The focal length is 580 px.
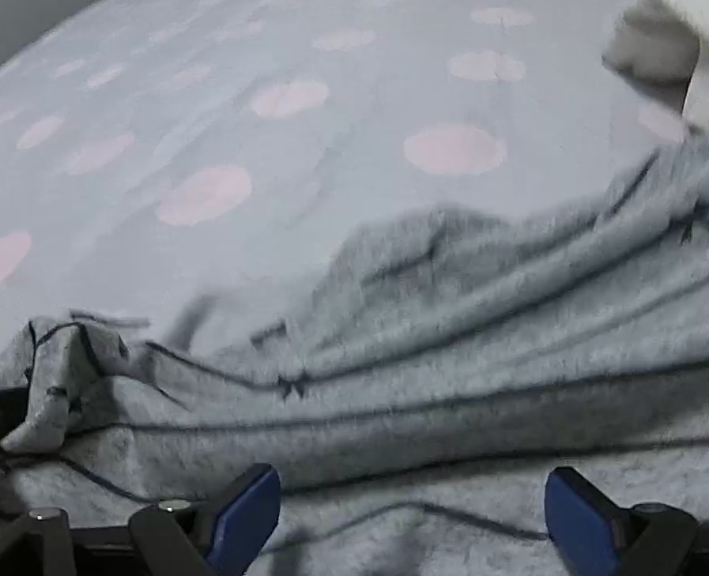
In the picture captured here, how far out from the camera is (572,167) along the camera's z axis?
33.7 centimetres

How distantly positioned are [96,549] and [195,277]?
249mm

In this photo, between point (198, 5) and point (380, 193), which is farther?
point (198, 5)

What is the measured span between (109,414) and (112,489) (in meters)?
0.024

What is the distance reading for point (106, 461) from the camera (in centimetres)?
16.6

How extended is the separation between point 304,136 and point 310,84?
3.90 inches

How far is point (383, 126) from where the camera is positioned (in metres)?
0.412

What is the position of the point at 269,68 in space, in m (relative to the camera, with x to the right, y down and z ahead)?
(-0.085, -0.213, 0.544)

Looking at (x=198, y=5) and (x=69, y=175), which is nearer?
(x=69, y=175)

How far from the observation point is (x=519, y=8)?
0.578m

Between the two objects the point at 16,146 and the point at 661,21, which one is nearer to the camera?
the point at 661,21

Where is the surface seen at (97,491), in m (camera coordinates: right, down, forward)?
(-0.079, 0.059, 0.160)

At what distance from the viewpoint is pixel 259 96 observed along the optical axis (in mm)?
496

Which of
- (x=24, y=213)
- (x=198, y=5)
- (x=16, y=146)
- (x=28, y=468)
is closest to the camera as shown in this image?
(x=28, y=468)

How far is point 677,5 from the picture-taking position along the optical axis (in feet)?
1.133

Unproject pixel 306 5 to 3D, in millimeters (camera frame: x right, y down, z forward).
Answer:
(-69, -365, 704)

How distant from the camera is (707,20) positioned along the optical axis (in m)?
0.324

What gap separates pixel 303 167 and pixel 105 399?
24.7 centimetres

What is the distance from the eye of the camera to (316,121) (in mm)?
436

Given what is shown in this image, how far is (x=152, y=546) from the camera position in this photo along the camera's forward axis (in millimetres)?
77

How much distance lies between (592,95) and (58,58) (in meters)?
0.848

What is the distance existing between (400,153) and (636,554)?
13.08 inches

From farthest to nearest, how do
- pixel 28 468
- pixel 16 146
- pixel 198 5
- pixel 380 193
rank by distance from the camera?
pixel 198 5, pixel 16 146, pixel 380 193, pixel 28 468
